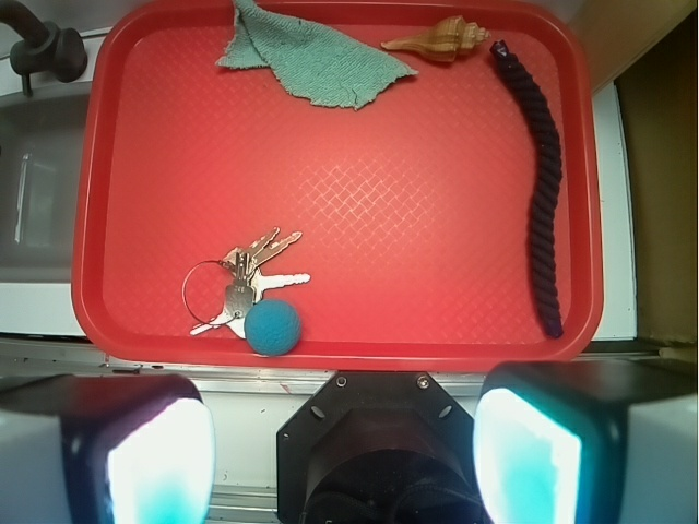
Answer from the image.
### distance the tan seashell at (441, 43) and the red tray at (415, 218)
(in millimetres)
155 mm

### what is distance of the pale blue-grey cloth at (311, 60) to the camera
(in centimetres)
31.0 cm

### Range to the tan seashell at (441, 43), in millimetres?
300 mm

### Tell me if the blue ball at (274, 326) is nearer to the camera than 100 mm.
nope

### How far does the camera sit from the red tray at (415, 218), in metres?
0.302 m

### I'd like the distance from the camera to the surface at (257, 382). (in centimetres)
29.8 cm

